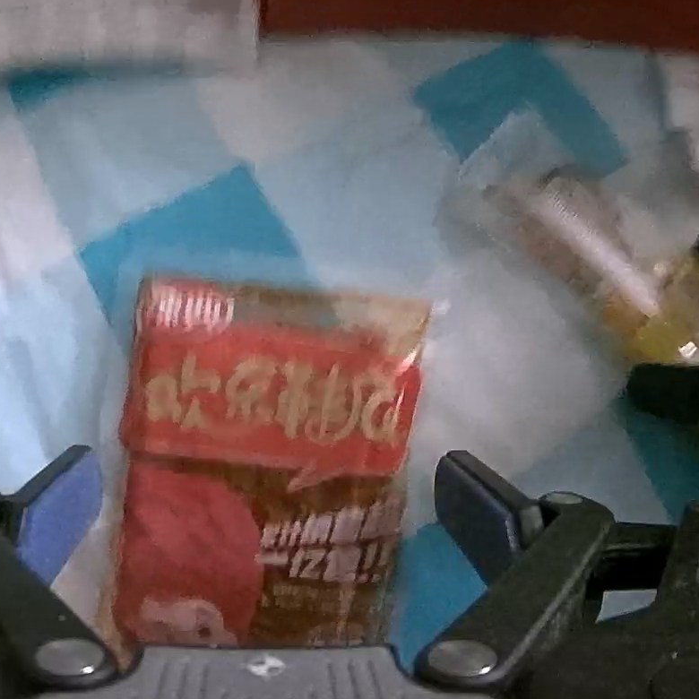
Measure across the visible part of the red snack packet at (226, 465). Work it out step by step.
Actual size: about 6.4 cm
Edge pixels: (129, 456), (402, 483)
Size in the image = sqrt((402 - 129)^2 + (483 - 456)^2) = 274 px
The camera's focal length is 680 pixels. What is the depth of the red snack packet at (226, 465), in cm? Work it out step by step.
Depth = focal length * actual size / size in the image = 680 * 6.4 / 274 = 15.9 cm
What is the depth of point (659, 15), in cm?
18.4
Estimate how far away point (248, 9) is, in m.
0.214
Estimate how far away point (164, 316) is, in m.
0.159
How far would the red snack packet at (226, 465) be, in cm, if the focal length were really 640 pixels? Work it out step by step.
Depth = focal length * actual size / size in the image = 640 * 6.4 / 274 = 14.9 cm
